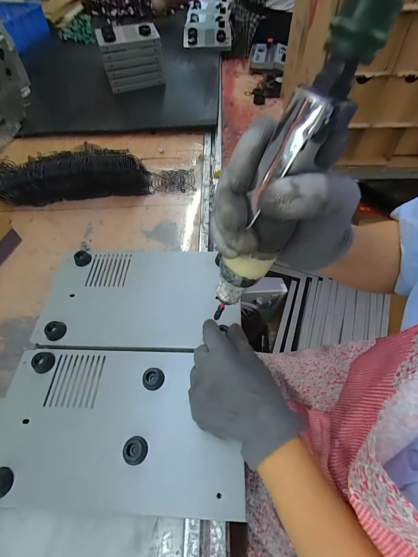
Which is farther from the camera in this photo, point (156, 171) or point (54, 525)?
point (156, 171)

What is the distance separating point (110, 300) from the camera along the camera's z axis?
381 mm

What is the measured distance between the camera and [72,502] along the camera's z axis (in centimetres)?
26.8

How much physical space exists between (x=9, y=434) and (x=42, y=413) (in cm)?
3.7

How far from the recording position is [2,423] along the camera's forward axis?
11.99 inches

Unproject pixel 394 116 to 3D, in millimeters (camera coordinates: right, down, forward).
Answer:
(318, -278, 469)

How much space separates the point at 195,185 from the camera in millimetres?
537

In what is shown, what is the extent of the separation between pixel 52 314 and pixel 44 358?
64mm

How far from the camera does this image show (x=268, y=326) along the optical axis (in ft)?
2.795

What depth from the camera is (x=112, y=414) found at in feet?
0.988

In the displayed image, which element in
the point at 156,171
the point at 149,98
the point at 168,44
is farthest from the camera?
the point at 168,44

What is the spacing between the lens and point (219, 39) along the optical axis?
801mm

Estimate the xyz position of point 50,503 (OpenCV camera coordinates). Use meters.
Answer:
(-0.156, 0.221, 0.268)

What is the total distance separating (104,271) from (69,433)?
0.213 metres

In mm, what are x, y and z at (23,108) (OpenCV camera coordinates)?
(-448, -411, 659)

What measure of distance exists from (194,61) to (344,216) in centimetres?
84.3

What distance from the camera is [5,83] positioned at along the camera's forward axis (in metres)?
0.583

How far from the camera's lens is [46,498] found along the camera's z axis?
0.270 metres

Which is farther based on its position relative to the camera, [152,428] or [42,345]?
[42,345]

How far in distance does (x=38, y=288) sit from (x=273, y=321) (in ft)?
2.128

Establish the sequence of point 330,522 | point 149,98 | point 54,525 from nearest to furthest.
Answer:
point 330,522 → point 54,525 → point 149,98

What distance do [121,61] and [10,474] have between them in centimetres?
82.6
